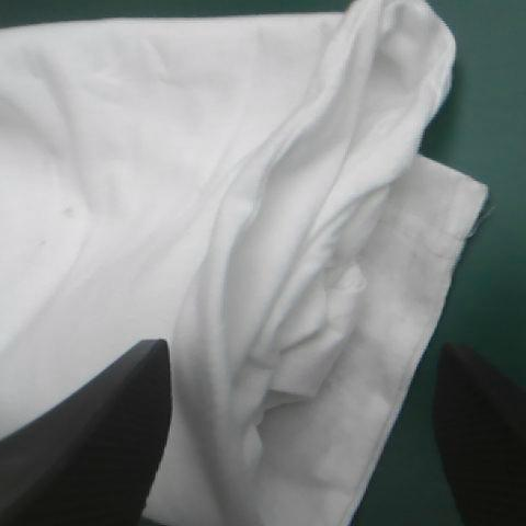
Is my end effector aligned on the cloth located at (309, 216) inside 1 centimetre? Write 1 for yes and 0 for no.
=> 0
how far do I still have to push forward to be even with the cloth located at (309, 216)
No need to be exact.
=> 4 centimetres
